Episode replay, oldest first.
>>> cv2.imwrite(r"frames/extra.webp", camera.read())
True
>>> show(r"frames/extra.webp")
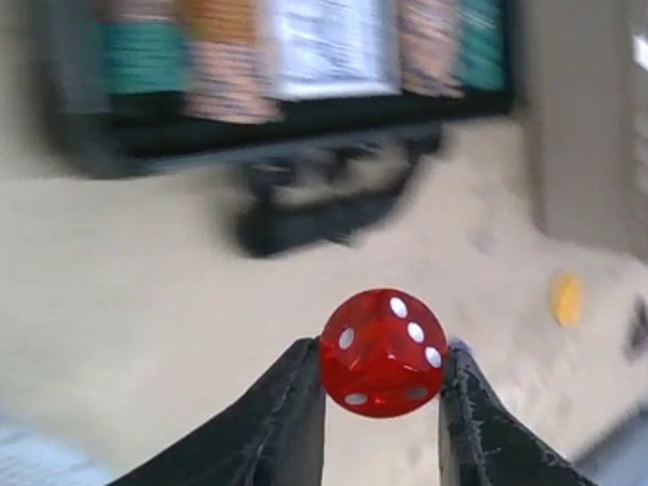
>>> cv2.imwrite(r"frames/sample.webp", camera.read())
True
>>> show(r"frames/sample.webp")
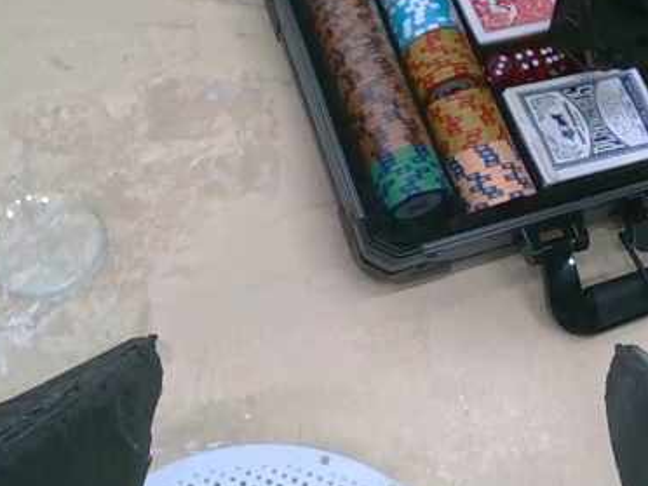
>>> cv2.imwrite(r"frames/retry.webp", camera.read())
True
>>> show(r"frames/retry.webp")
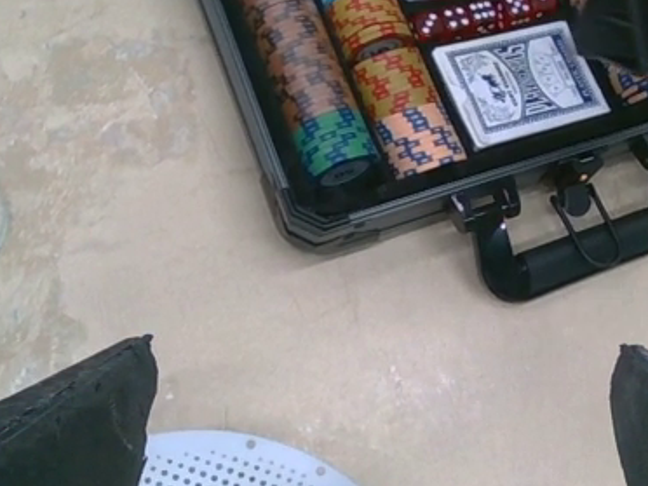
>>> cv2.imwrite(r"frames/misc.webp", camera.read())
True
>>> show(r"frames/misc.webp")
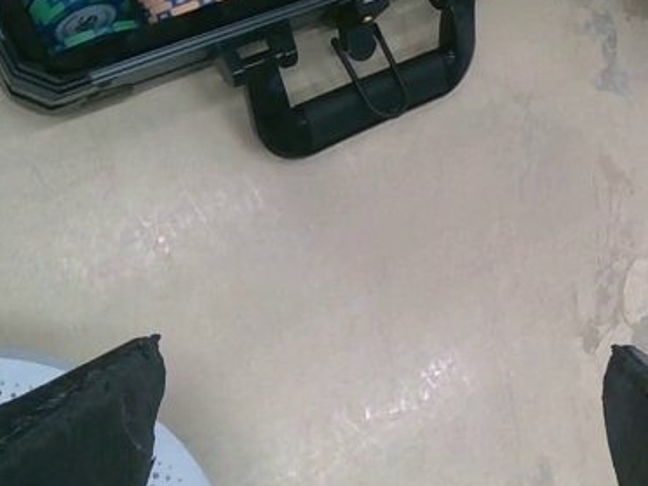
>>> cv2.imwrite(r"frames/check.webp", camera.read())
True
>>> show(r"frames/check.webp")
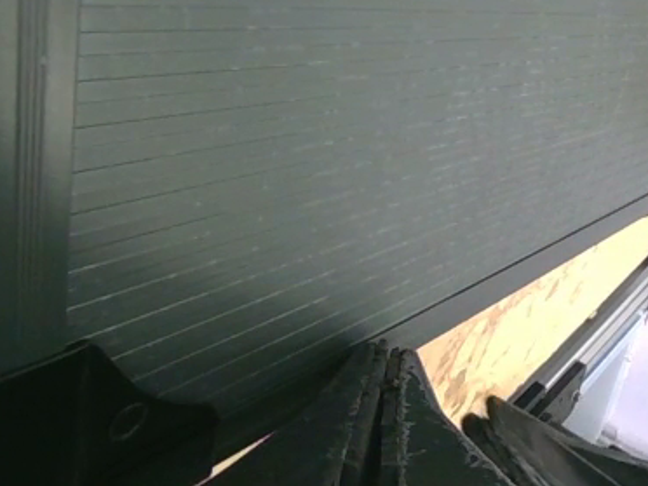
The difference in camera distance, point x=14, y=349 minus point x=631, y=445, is -0.887 m.
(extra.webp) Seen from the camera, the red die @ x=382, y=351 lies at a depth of 0.128 m.
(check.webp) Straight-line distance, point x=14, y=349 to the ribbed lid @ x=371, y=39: 0.062 m.
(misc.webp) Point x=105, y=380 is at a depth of 0.124 m.
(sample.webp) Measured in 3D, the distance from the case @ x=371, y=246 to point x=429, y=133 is 0.087 m.
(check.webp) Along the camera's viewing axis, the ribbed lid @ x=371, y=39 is 0.110 m out.
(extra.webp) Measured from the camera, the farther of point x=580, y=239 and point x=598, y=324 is point x=598, y=324.
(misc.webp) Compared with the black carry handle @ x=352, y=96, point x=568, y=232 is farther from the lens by 0.069 m.
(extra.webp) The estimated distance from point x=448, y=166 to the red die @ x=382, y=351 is 0.420 m.
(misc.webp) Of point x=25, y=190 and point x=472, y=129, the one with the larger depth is point x=472, y=129.
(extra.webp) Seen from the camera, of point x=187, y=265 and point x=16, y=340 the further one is point x=187, y=265.
